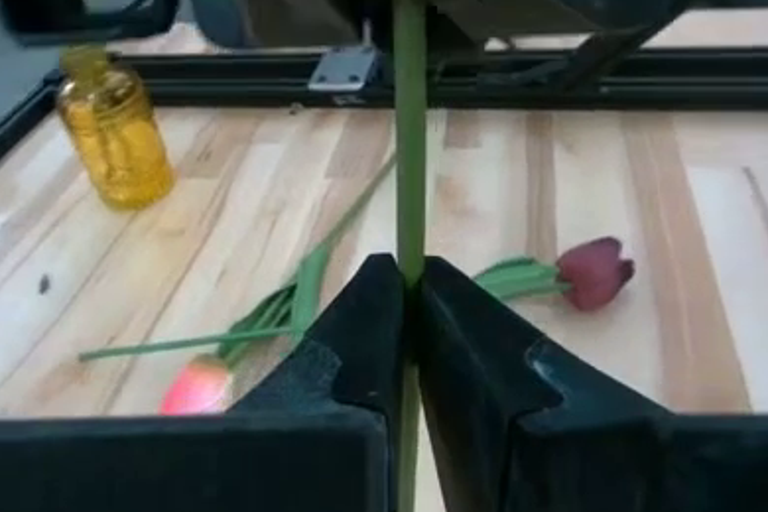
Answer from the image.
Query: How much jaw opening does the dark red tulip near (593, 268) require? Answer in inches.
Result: Something like 1.4 in.
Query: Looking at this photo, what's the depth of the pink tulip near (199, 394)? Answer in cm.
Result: Depth: 32.5 cm.
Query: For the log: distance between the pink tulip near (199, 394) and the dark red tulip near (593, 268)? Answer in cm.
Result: It's about 22.5 cm.
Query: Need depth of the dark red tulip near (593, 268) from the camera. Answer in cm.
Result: 35.9 cm.
